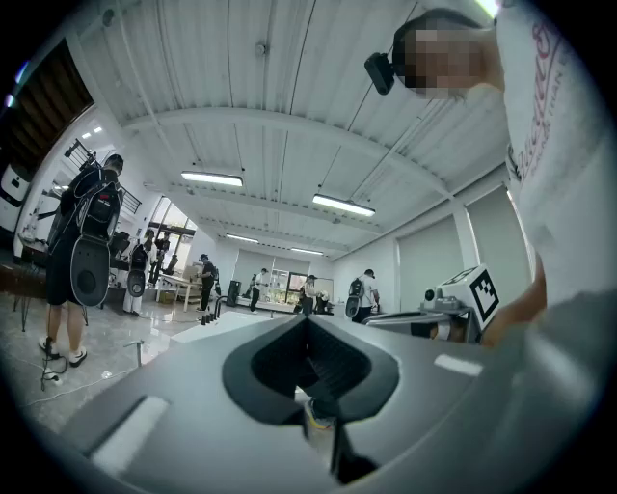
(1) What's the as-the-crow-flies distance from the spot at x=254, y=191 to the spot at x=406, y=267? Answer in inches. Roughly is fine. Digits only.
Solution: 142
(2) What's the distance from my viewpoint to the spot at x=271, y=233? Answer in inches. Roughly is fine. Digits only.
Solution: 181
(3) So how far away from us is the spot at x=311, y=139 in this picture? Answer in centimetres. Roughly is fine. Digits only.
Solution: 159
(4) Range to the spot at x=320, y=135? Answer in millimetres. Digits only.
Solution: 1361
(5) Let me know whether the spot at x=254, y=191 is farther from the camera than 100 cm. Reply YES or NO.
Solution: YES.
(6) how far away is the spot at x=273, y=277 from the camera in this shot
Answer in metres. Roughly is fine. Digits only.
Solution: 5.00
